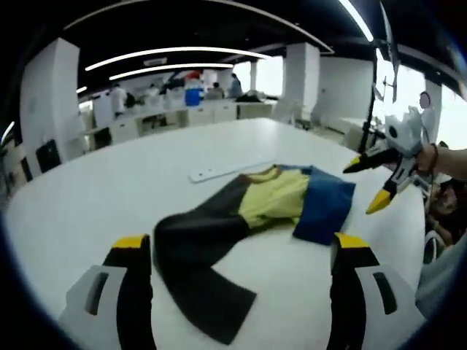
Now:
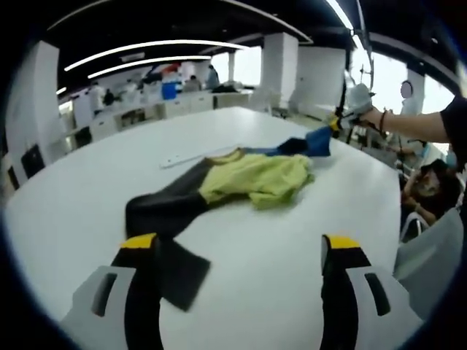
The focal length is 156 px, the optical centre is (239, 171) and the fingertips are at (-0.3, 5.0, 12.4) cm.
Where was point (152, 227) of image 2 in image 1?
[187, 254]
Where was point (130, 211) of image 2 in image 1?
[160, 232]
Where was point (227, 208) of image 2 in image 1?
[269, 235]
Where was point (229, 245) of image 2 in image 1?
[274, 275]
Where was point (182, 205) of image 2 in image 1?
[223, 230]
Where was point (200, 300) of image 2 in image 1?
[243, 333]
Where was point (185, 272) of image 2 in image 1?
[227, 304]
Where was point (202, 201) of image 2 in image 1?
[245, 226]
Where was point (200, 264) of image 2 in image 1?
[244, 296]
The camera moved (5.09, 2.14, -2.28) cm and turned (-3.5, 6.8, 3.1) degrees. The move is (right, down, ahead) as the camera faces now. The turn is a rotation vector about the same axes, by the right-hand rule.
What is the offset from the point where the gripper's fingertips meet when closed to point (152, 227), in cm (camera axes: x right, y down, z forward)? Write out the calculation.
In image 1: (187, 254)
Lens distortion: too large to triangulate
Depth by eye ≈ 21.1 cm
Right of the camera ≈ -14.1 cm
Down from the camera ≈ 9.2 cm
From the fingertips = (right, down, depth) − fingertips = (-14.1, 9.2, 21.1) − (-0.3, 5.0, 12.4) = (-13.8, 4.2, 8.7) cm
If I closed now, would that point be between the fingertips? no
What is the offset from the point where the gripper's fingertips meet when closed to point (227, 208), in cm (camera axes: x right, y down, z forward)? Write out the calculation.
In image 1: (269, 235)
Lens distortion: too large to triangulate
Depth by eye ≈ 28.4 cm
Right of the camera ≈ -2.3 cm
Down from the camera ≈ 7.0 cm
From the fingertips = (right, down, depth) − fingertips = (-2.3, 7.0, 28.4) − (-0.3, 5.0, 12.4) = (-2.0, 2.0, 16.0) cm
If I closed now, would that point be between the fingertips? no
